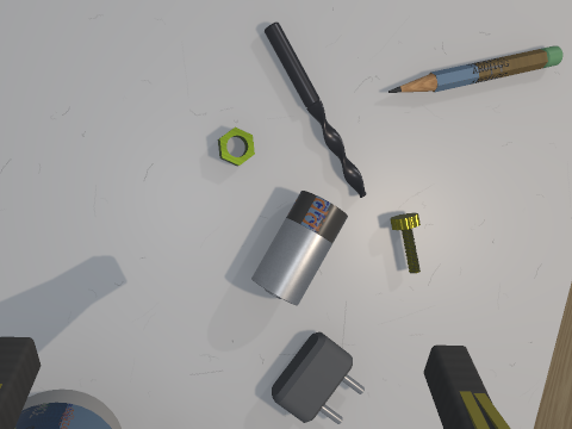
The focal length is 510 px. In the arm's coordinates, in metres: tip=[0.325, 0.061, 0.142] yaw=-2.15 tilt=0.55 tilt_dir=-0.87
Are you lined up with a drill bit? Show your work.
Drill bit: pixel (312, 103)
Spot straight below the gripper: (195, 275)
Gap right in the picture: about 0.055 m
Gap up in the picture: about 0.086 m
Picture right, in the arm's axes = (cos(yaw), sin(yaw)) = (cos(-2.15), sin(-2.15)) = (-0.547, -0.837)
Picture up, in the arm's axes = (-sin(yaw), cos(yaw)) = (0.837, -0.547)
Move = gap right * picture right + gap up * picture up = 0.055 * (-0.547, -0.837) + 0.086 * (0.837, -0.547) = (0.042, -0.093) m
Target = tip + move = (0.325, 0.061) + (0.042, -0.093) = (0.367, -0.032) m
Distance to move = sqrt(0.042^2 + (-0.093)^2) = 0.102 m
Lined up (within 0.02 m)? 0.102 >= 0.02, so no
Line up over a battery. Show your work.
Battery: pixel (299, 247)
Spot straight below the gripper: (195, 275)
Gap right in the picture: about 0.045 m
Gap up in the picture: about 0.017 m
Picture right, in the arm's axes = (cos(yaw), sin(yaw)) = (cos(-2.15), sin(-2.15)) = (-0.547, -0.837)
Picture up, in the arm's axes = (-sin(yaw), cos(yaw)) = (0.837, -0.547)
Move = gap right * picture right + gap up * picture up = 0.045 * (-0.547, -0.837) + 0.017 * (0.837, -0.547) = (-0.010, -0.047) m
Target = tip + move = (0.325, 0.061) + (-0.010, -0.047) = (0.315, 0.014) m
Distance to move = sqrt((-0.010)^2 + (-0.047)^2) = 0.048 m
Lined up already (within 0.02 m)? 0.048 >= 0.02, so no
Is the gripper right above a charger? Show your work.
Charger: pixel (315, 379)
Spot straight below the gripper: (195, 275)
Gap right in the picture: about 0.058 m
Gap up in the picture: about -0.049 m
Picture right, in the arm's axes = (cos(yaw), sin(yaw)) = (cos(-2.15), sin(-2.15)) = (-0.547, -0.837)
Picture up, in the arm's axes = (-sin(yaw), cos(yaw)) = (0.837, -0.547)
Move = gap right * picture right + gap up * picture up = 0.058 * (-0.547, -0.837) + (-0.049) * (0.837, -0.547) = (-0.073, -0.022) m
Target = tip + move = (0.325, 0.061) + (-0.073, -0.022) = (0.252, 0.039) m
Distance to move = sqrt((-0.073)^2 + (-0.022)^2) = 0.076 m
Lined up (within 0.02 m)? 0.076 >= 0.02, so no
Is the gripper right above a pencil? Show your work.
Pencil: pixel (484, 70)
Spot straight below the gripper: (195, 275)
Gap right in the picture: about 0.147 m
Gap up in the picture: about 0.108 m
Picture right, in the arm's axes = (cos(yaw), sin(yaw)) = (cos(-2.15), sin(-2.15)) = (-0.547, -0.837)
Picture up, in the arm's axes = (-sin(yaw), cos(yaw)) = (0.837, -0.547)
Move = gap right * picture right + gap up * picture up = 0.147 * (-0.547, -0.837) + 0.108 * (0.837, -0.547) = (0.010, -0.182) m
Target = tip + move = (0.325, 0.061) + (0.010, -0.182) = (0.335, -0.121) m
Distance to move = sqrt(0.010^2 + (-0.182)^2) = 0.182 m
Lined up (within 0.02 m)? 0.182 >= 0.02, so no
